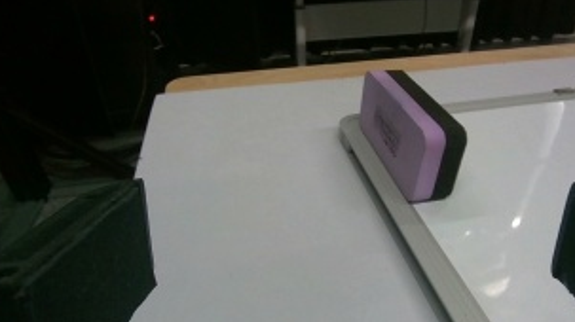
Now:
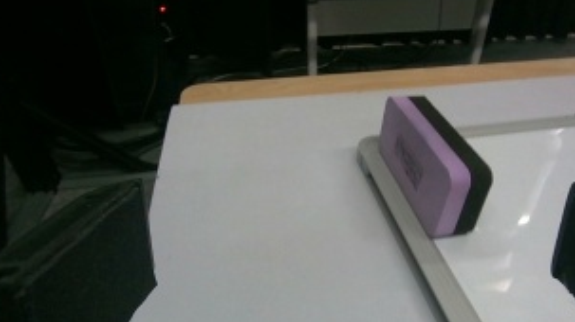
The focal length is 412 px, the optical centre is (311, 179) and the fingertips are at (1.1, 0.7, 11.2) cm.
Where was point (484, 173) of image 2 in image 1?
[459, 132]
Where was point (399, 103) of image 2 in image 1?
[376, 75]
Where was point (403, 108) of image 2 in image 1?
[380, 80]
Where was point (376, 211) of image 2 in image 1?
[358, 183]
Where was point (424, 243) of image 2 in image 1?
[402, 206]
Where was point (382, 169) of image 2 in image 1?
[363, 143]
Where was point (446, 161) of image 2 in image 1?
[421, 123]
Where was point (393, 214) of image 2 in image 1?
[374, 184]
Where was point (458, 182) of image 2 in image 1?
[433, 142]
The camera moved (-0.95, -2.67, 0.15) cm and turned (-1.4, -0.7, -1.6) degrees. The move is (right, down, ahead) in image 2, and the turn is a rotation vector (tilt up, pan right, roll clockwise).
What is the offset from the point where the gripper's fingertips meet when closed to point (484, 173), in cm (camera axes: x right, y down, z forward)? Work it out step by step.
Same point in image 1: (459, 132)
Lens distortion: small
Without the rotation = (459, 132) rotated by (1.4, 0.7, 1.6) degrees = (467, 126)
Shift in y = 126 - 173 = -47 px
Pixels from centre = 126 - 179 = -53 px
Depth = (focal length · move down - pixels from centre · move ahead) / shift = (412 · (-2.67) - (-53) · 0.15) / (-47) = (-1100.04 - (-7.95)) / (-47) = -1092.09 / (-47) = 23.2 cm
Right of the camera = (x - centre x) · depth / focal length = (484 - 311) · 23.2 / 412 = 9.7 cm
Down from the camera = (y - centre y) · depth / focal length = (173 - 179) · 23.2 / 412 = -0.3 cm
Offset = (right, down, depth) - fingertips = (9.7, -0.3, 23.2) - (1.1, 0.7, 11.2) = (8.6, -1.0, 12.0) cm
Between the fingers? no
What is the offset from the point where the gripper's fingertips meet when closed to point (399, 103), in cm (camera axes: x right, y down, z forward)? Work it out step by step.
Same point in image 1: (376, 75)
Lens distortion: small
Without the rotation = (376, 75) rotated by (1.4, 0.7, 1.6) degrees = (385, 66)
Shift in y = 66 - 103 = -37 px
Pixels from centre = 66 - 179 = -113 px
Depth = (focal length · move down - pixels from centre · move ahead) / shift = (412 · (-2.67) - (-113) · 0.15) / (-37) = (-1100.04 - (-16.95)) / (-37) = -1083.09 / (-37) = 29.3 cm
Right of the camera = (x - centre x) · depth / focal length = (399 - 311) · 29.3 / 412 = 6.3 cm
Down from the camera = (y - centre y) · depth / focal length = (103 - 179) · 29.3 / 412 = -5.4 cm
Offset = (right, down, depth) - fingertips = (6.3, -5.4, 29.3) - (1.1, 0.7, 11.2) = (5.2, -6.1, 18.1) cm
Between the fingers? no
